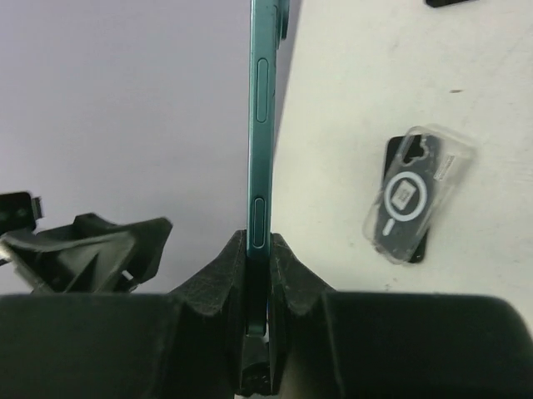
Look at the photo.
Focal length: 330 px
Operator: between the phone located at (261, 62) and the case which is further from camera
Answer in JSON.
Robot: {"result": "case"}
